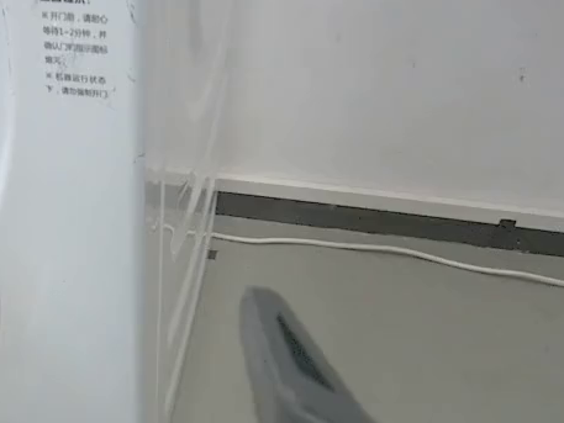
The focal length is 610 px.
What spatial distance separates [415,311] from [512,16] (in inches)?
14.01

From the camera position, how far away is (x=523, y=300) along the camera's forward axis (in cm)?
88.0

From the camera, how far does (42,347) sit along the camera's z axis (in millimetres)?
370

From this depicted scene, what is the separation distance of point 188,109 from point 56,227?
0.153m

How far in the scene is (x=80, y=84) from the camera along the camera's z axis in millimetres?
266

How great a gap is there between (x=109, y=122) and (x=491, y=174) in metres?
0.703

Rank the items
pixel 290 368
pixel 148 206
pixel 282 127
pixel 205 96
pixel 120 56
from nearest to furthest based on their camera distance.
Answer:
pixel 290 368, pixel 120 56, pixel 148 206, pixel 205 96, pixel 282 127

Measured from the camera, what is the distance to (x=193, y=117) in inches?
18.43

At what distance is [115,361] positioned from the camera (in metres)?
0.371

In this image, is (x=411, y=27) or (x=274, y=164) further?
(x=274, y=164)

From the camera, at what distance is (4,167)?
0.295 meters

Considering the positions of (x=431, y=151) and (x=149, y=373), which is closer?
(x=149, y=373)

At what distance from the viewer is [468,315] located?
2.784ft

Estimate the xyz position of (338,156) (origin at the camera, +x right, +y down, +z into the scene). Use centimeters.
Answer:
(7.0, -7.4, 88.7)

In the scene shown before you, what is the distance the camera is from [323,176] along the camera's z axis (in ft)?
2.970

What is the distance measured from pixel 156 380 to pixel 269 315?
1.167ft

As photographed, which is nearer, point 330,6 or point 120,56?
point 120,56

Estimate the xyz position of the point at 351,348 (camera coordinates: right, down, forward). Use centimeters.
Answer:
(8.0, 16.7, 77.6)

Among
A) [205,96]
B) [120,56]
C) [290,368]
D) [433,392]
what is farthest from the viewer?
[433,392]

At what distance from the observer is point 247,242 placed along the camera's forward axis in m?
0.911

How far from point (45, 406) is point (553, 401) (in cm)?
58.1

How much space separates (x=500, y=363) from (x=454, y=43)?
37.7 centimetres

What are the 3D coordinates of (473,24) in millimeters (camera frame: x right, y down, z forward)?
(204, -209, 788)
